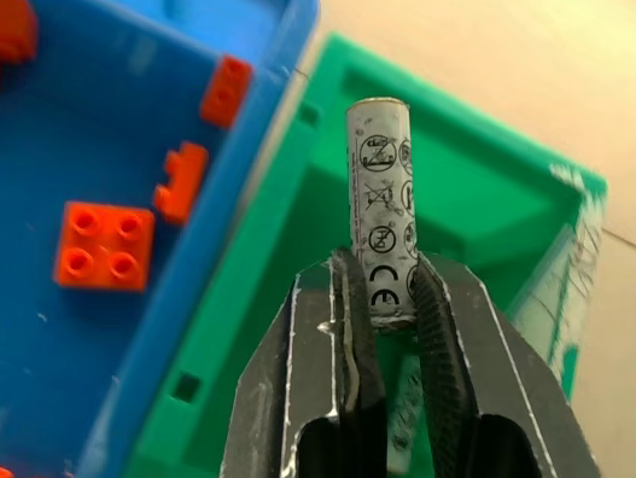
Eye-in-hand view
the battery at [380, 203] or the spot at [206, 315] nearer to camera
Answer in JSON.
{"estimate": "battery at [380, 203]"}

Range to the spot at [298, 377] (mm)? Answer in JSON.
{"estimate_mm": 61}

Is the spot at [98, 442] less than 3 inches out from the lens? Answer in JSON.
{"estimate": false}

